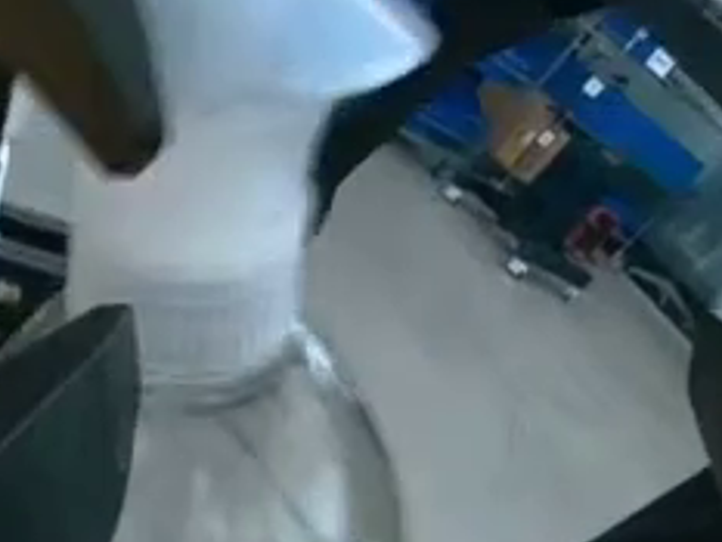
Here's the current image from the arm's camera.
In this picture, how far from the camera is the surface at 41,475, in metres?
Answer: 0.079 metres
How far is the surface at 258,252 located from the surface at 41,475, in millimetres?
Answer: 52 millimetres
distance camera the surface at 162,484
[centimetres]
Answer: 13.3 centimetres
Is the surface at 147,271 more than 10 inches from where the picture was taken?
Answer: no
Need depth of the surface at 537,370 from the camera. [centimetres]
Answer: 433.6 centimetres
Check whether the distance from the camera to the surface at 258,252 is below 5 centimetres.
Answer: no
